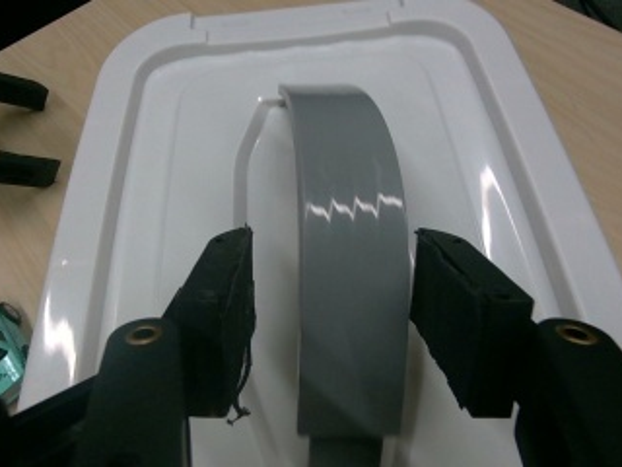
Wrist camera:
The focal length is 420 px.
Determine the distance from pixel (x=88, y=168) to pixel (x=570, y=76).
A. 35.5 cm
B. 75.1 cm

A

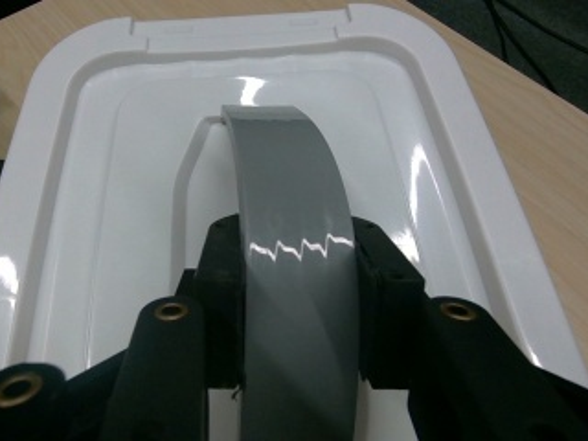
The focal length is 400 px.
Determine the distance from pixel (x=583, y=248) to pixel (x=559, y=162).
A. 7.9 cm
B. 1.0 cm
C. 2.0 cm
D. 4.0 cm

A

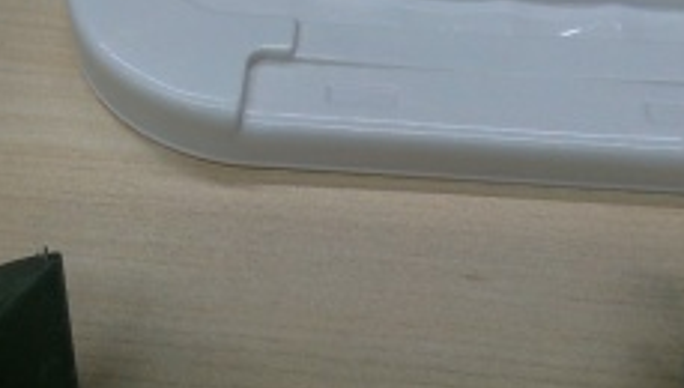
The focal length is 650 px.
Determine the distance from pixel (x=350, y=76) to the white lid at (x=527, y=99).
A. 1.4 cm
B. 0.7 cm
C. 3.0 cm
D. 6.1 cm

C

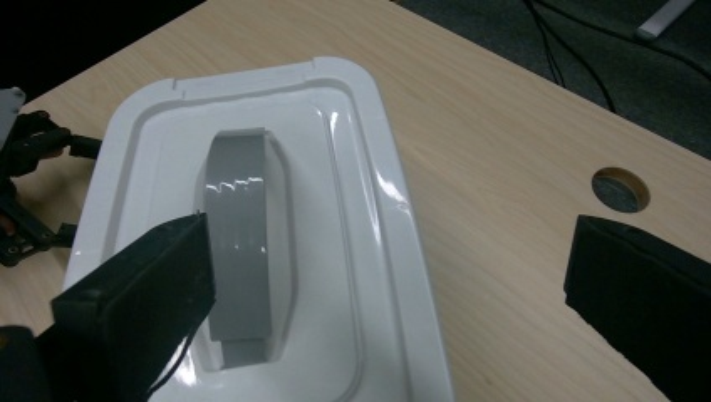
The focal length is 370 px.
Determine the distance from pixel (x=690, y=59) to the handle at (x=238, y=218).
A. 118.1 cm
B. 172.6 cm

B

